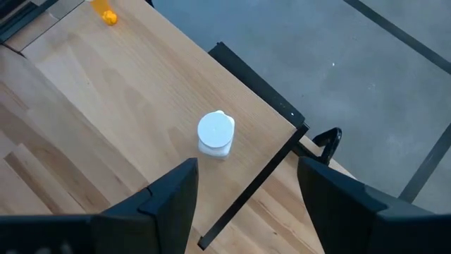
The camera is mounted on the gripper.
Compute the distance between the fingertips and the small white bottle. [centimeters] Roughly is fine. approximately 14 cm
